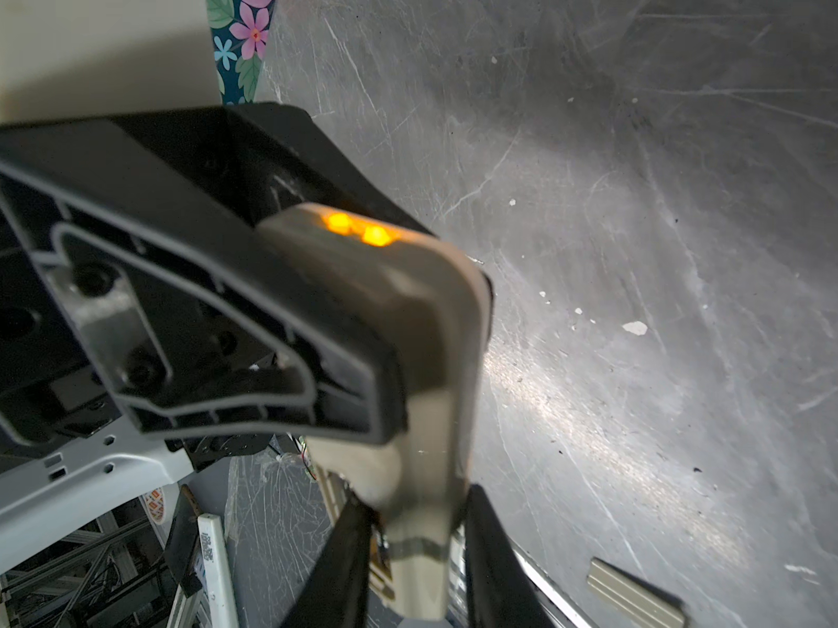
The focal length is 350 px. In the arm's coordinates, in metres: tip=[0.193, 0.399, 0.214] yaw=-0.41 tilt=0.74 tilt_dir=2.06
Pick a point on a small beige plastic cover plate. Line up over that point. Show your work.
Small beige plastic cover plate: at (637, 603)
Spot straight below the gripper: (411, 503)
Offset right in the image ≈ 0.044 m
Offset up in the image ≈ -0.151 m
Image right, in the arm's axes = (cos(yaw), sin(yaw)) = (cos(-0.41), sin(-0.41)) = (0.917, -0.399)
Image up, in the arm's axes = (-sin(yaw), cos(yaw)) = (0.399, 0.917)
Move = offset right * image right + offset up * image up = 0.044 * (0.917, -0.399) + (-0.151) * (0.399, 0.917) = (-0.020, -0.156) m
Target = tip + move = (0.193, 0.399) + (-0.020, -0.156) = (0.173, 0.243) m
Length of the move = sqrt((-0.020)^2 + (-0.156)^2) = 0.157 m
Lined up to begin with (within 0.02 m)? 0.157 >= 0.02, so no
